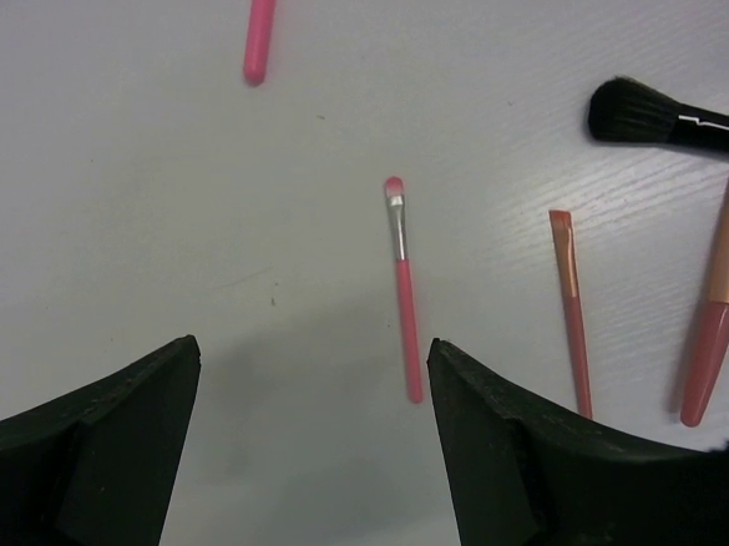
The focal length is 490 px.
[request] If I exchange the positions of the black brush near (631, 112) and the small pink brush near (395, 190), which way does the black brush near (631, 112) travel in this photo, right or left?
[reply] Left
[request] Suppose the small pink brush near (395, 190) and the black brush near (631, 112) trade spots. Would the small pink brush near (395, 190) then be the one farther left in the image?
[reply] No
